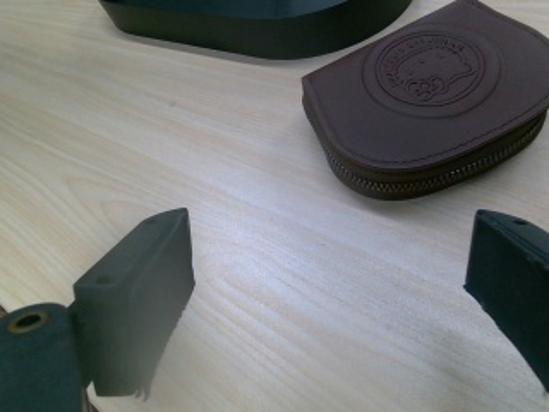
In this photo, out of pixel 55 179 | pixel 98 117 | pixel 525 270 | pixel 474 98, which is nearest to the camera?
pixel 525 270

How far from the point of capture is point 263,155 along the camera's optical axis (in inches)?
8.06

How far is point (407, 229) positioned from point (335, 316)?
0.159ft

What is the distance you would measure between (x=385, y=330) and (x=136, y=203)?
0.15 meters

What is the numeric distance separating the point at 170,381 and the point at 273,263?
2.47 inches

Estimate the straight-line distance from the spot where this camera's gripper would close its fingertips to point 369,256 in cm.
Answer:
5.2

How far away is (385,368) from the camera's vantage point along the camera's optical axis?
0.429 ft

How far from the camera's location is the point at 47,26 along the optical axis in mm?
390

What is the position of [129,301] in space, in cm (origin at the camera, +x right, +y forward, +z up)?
(-2.5, 6.6, -1.6)

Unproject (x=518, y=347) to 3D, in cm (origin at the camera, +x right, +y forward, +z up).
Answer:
(5.5, 8.0, -3.2)

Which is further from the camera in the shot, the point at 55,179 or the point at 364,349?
the point at 55,179

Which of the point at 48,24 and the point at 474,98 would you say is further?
the point at 48,24

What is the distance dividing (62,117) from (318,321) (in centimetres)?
24.7

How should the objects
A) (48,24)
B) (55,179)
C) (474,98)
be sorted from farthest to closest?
(48,24) → (55,179) → (474,98)

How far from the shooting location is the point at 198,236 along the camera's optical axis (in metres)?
0.19

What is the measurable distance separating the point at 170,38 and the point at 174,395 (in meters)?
0.26

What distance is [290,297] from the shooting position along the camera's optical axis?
0.511ft

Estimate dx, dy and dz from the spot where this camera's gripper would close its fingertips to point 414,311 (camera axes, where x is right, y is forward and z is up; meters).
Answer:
(0.038, 0.026, -0.034)

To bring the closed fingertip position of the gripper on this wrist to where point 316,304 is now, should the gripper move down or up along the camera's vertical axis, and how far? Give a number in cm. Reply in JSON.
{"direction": "down", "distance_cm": 3.4}

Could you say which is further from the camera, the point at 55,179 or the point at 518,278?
the point at 55,179

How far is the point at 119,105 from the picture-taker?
0.889ft

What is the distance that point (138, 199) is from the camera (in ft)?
0.70

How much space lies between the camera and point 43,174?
251mm

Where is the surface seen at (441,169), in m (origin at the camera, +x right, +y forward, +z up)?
(0.068, 0.147, 0.015)

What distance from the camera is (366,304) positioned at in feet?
0.47

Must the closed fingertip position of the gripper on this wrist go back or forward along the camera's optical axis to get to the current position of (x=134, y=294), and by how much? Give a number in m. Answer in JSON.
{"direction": "back", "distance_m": 0.044}

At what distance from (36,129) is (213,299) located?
0.701 ft
